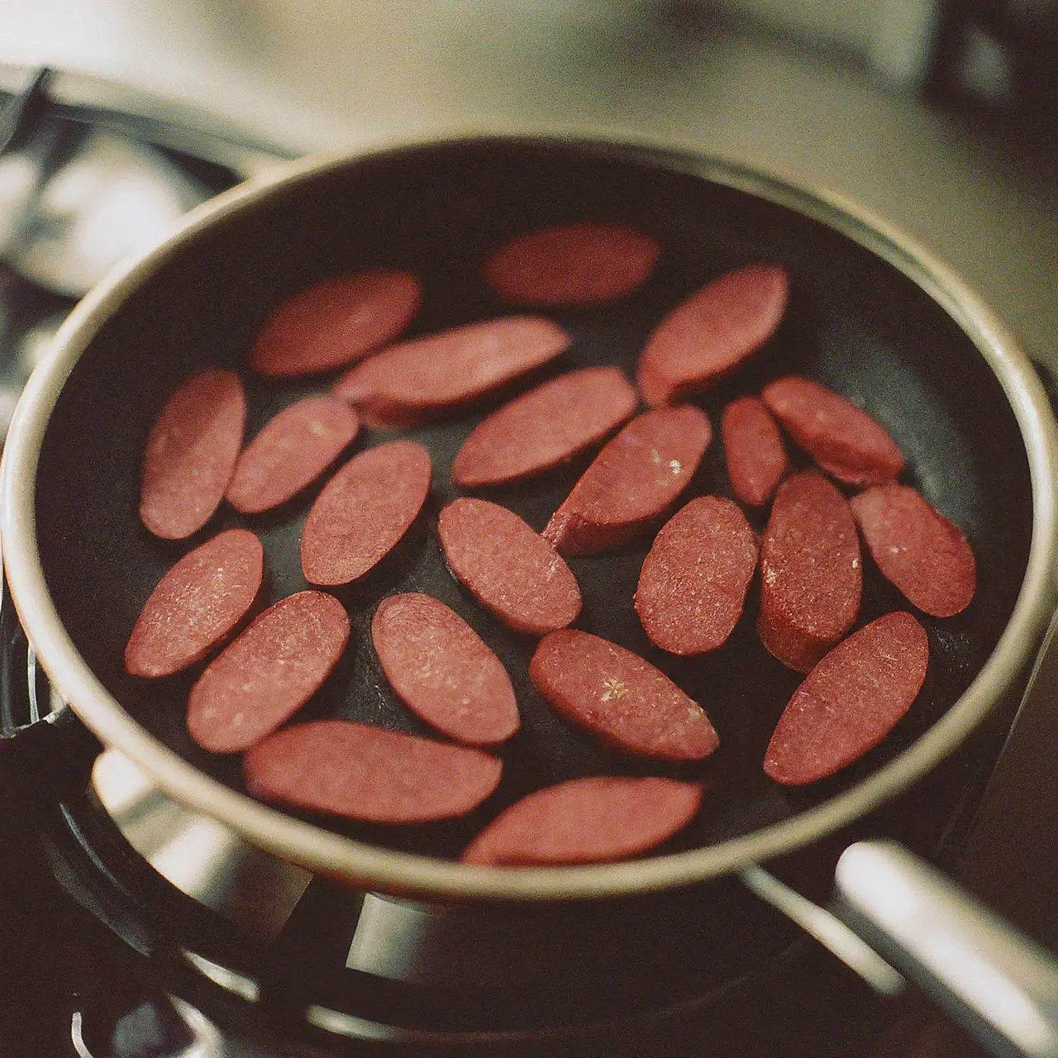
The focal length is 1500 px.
Which has the larger depth value, the surface at (x=913, y=417) or the surface at (x=851, y=736)? Use a full sentence.
Answer:
For the surface at (x=913, y=417) versus the surface at (x=851, y=736), the deeper object is the surface at (x=913, y=417).
Which has the larger depth value, the surface at (x=921, y=119) or the oval sausage slice at pixel (x=369, y=774)? Use a full sentence.
Answer:
For the surface at (x=921, y=119) versus the oval sausage slice at pixel (x=369, y=774), the deeper object is the surface at (x=921, y=119).
what is distance of the surface at (x=806, y=275) to the camera
Use inches. Use a full sentence.
Answer:
The z-distance from the camera to the surface at (x=806, y=275) is 16.0 inches.
